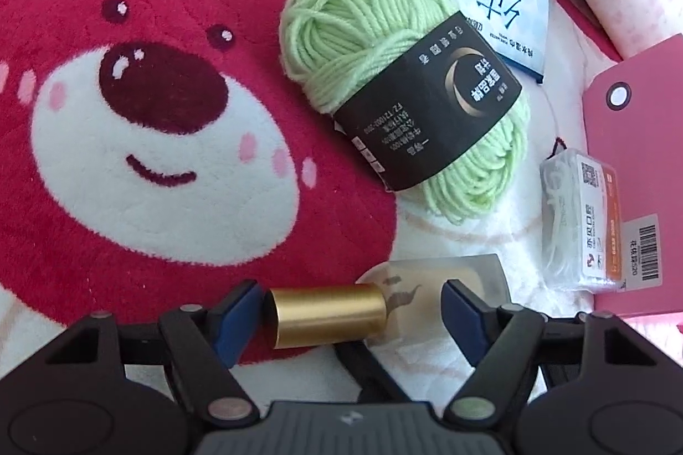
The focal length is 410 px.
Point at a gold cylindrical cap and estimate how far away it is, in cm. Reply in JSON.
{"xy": [334, 314], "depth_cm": 14.1}
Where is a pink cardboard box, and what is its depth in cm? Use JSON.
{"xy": [660, 122], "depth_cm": 23.3}
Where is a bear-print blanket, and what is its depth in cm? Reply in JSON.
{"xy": [109, 139], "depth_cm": 13.7}
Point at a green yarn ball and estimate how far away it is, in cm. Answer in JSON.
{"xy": [359, 12], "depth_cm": 13.9}
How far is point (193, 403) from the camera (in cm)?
6.1
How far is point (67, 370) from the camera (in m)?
0.061
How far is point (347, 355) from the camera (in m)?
0.159
